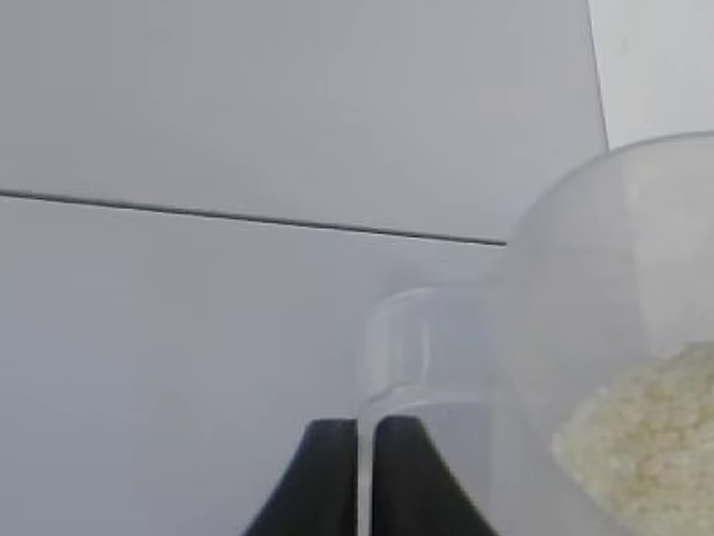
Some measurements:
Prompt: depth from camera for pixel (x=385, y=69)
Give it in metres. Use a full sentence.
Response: Pixel (x=385, y=69) appears at a camera distance of 0.524 metres.

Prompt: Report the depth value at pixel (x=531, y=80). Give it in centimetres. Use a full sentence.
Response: The distance from the camera to pixel (x=531, y=80) is 57.4 centimetres.

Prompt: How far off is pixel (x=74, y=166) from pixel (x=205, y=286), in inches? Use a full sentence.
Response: Pixel (x=205, y=286) and pixel (x=74, y=166) sit about 3.1 inches from each other.

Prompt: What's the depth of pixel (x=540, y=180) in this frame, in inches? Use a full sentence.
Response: The camera sees pixel (x=540, y=180) at a depth of 21.5 inches.

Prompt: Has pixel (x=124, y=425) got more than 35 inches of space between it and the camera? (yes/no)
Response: no

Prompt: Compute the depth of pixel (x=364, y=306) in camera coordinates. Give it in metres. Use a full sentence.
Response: Pixel (x=364, y=306) has a depth from the camera of 0.467 metres.

